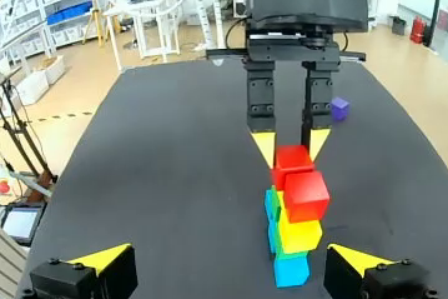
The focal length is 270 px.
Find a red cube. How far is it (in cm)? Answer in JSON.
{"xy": [305, 190], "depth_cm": 20.3}
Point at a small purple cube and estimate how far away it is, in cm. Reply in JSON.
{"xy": [338, 103], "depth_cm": 46.5}
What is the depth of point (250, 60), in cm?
19.8
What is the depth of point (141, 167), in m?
0.392
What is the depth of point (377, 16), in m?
4.000
